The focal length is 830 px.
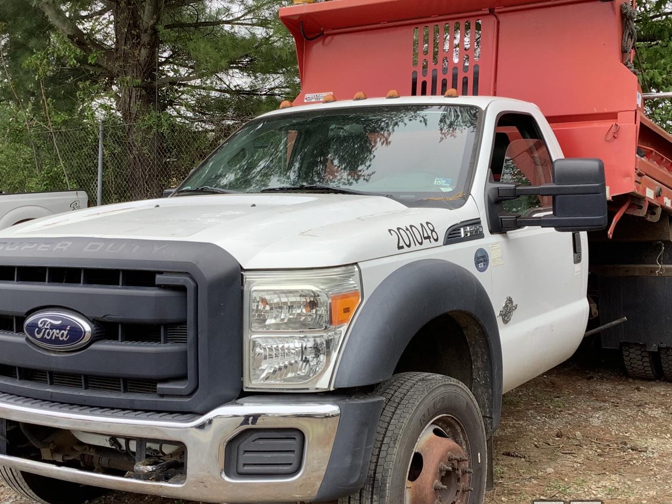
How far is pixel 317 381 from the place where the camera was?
2833 mm

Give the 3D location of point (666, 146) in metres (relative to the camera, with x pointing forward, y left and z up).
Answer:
(5.79, -2.33, 0.75)

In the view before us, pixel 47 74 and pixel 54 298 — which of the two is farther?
pixel 47 74

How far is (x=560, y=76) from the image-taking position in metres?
5.28

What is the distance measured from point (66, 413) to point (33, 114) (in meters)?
10.1

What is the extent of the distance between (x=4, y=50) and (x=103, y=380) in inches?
387

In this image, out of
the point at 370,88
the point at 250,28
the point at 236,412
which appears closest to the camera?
the point at 236,412

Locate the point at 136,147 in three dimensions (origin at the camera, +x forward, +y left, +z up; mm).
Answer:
(10873, 2585, 1360)

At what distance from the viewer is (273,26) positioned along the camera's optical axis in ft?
30.2

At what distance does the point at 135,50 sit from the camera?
36.8 ft

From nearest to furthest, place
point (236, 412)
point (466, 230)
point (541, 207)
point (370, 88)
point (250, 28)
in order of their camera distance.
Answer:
point (236, 412)
point (466, 230)
point (541, 207)
point (370, 88)
point (250, 28)

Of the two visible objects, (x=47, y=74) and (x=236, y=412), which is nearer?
(x=236, y=412)

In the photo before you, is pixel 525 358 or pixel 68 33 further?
pixel 68 33

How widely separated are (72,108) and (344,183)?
29.7ft

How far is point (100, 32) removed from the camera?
1149 centimetres

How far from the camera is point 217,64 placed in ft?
31.5

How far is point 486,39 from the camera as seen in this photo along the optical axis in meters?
5.56

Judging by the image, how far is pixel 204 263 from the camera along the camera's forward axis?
2.82 metres

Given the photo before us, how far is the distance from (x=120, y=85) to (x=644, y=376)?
25.8 feet

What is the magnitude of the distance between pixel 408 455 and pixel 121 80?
9.20 m

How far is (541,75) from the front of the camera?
5.35 metres

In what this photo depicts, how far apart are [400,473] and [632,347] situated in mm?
4166

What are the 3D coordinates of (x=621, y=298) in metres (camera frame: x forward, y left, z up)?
(6.46, -2.24, -0.36)
